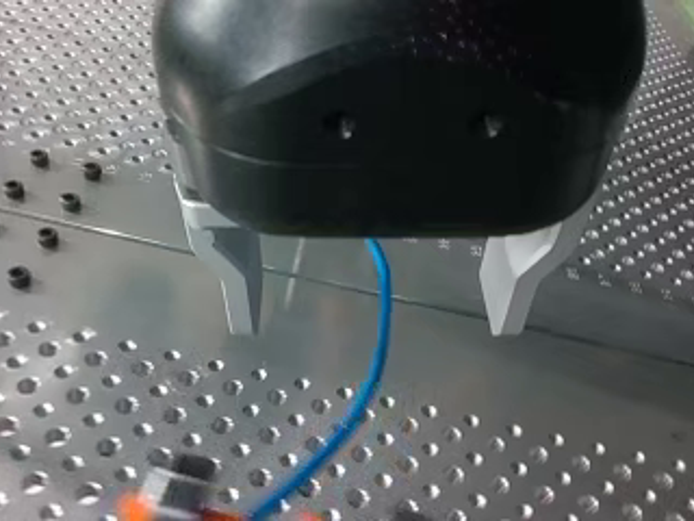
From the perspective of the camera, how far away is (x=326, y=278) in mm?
351

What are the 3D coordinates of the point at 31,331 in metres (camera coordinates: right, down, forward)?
(-0.138, 0.031, 0.284)

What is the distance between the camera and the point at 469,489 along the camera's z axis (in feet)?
0.903

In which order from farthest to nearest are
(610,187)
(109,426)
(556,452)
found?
(610,187) → (556,452) → (109,426)

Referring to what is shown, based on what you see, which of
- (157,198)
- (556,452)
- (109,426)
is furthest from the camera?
(157,198)

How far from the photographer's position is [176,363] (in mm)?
288

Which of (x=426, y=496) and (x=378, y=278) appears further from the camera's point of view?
(x=378, y=278)

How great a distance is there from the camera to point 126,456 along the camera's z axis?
0.820 feet

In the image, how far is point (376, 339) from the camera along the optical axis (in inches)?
12.83

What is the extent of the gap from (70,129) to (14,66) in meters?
0.083

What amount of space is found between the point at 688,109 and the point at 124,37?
0.498 m

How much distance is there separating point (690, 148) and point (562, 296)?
0.269m

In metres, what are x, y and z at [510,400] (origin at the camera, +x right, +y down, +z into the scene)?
(0.078, 0.067, 0.317)

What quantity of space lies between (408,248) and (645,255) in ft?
0.537

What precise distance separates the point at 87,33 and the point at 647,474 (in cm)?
46.3

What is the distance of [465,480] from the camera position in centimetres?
27.8

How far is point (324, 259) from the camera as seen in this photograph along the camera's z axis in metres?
0.363

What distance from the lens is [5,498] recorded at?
0.228 meters

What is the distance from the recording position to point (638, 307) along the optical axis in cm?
39.3

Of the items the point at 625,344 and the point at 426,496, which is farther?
the point at 625,344

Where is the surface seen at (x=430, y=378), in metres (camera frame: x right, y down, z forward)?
(0.040, 0.057, 0.316)

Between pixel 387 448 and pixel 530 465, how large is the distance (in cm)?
6.5

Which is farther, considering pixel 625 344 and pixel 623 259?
pixel 623 259
